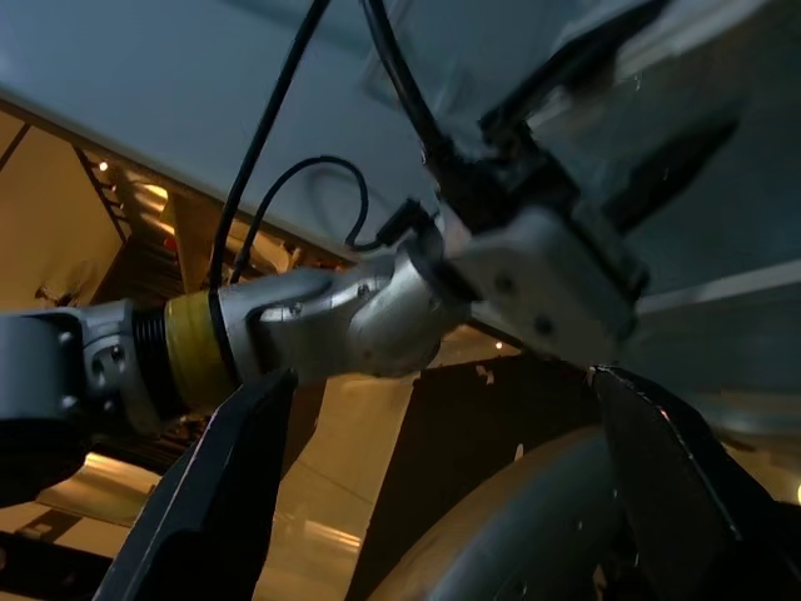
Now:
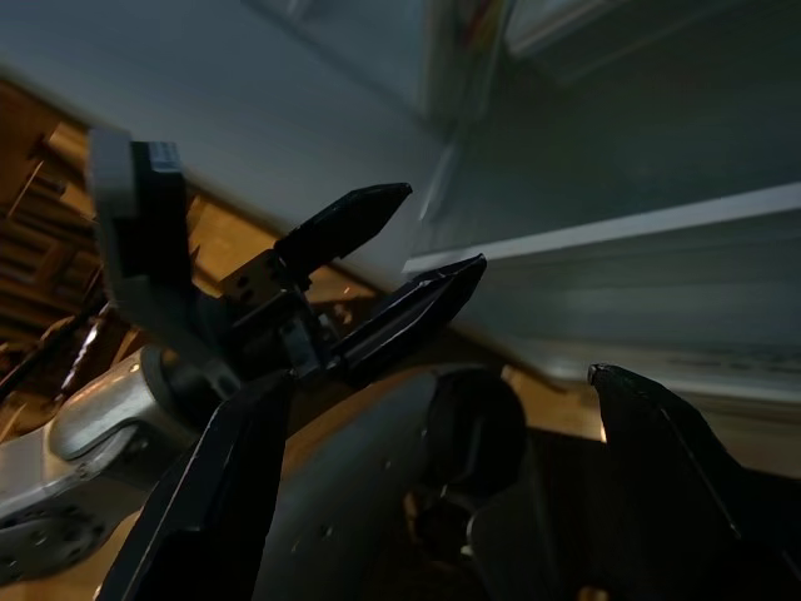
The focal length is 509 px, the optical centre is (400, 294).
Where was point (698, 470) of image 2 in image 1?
on the gripper
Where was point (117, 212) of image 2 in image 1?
moved
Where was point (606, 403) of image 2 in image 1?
on the gripper
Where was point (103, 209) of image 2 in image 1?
moved
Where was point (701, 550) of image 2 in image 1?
on the gripper
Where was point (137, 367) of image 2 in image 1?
moved
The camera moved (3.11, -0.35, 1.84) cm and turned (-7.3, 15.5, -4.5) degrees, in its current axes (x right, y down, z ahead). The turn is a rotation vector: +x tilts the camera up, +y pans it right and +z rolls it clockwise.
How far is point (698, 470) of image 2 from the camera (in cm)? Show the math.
Match in image 1: it moves with the camera, so can't triangulate
Depth ≈ 7.1 cm
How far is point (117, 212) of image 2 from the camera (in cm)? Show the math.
Match in image 1: it moved, so can't triangulate
Depth ≈ 15.0 cm
